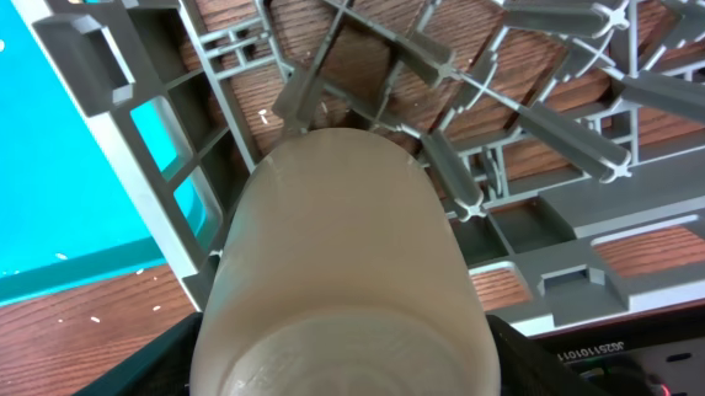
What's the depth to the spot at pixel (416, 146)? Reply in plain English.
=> The spot at pixel (416, 146) has a depth from the camera of 8.8 inches.
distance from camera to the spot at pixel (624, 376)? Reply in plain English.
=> The z-distance from the camera to the spot at pixel (624, 376) is 10.6 inches.
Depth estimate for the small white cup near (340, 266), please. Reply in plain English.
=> The camera sees the small white cup near (340, 266) at a depth of 3.0 inches.
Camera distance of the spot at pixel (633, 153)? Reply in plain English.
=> The spot at pixel (633, 153) sits 8.5 inches from the camera.
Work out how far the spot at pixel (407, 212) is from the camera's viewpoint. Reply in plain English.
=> Measured from the camera, the spot at pixel (407, 212) is 3.7 inches away.
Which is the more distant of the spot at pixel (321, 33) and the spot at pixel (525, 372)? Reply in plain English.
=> In this photo, of the spot at pixel (321, 33) and the spot at pixel (525, 372), the more distant one is the spot at pixel (321, 33).
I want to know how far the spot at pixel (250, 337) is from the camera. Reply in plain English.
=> From where the picture was taken, the spot at pixel (250, 337) is about 2.8 inches away.
